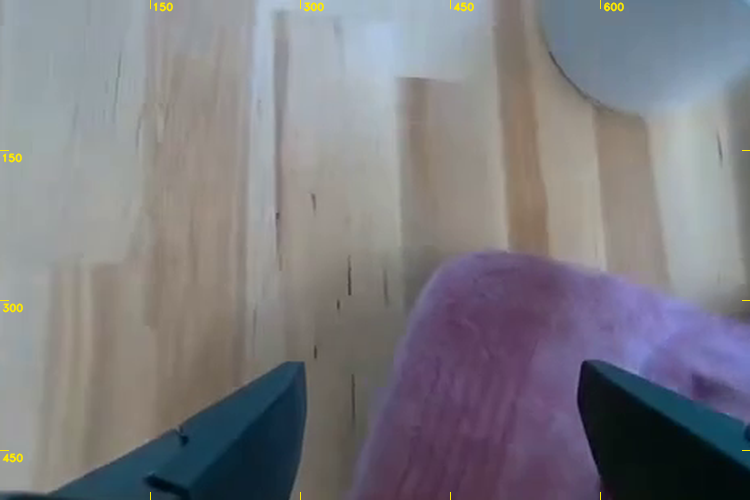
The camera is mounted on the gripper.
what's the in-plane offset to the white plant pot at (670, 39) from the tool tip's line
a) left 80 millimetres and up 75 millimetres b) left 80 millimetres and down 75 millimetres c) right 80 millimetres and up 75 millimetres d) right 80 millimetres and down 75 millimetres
c
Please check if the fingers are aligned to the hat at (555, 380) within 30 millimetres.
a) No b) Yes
a
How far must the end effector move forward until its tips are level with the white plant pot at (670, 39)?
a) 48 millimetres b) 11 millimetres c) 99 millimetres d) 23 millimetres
c
